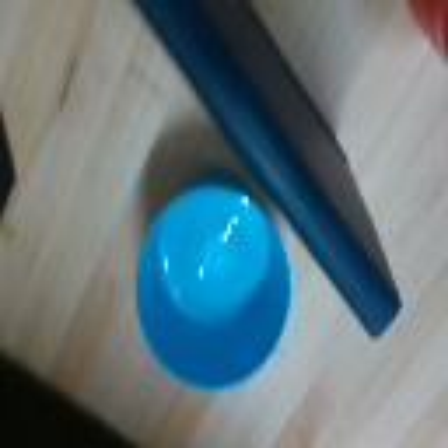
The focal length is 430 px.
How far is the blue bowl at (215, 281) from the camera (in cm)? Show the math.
Real span ≈ 11.8 cm
Opposite edges: (138, 281), (288, 281)
Apparent span = 288 - 138 = 150 px
Distance = focal length × real span / apparent span = 430 × 11.8 / 150 = 33.8 cm
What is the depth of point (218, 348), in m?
0.356
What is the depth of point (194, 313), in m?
0.368
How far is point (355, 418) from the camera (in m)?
0.409
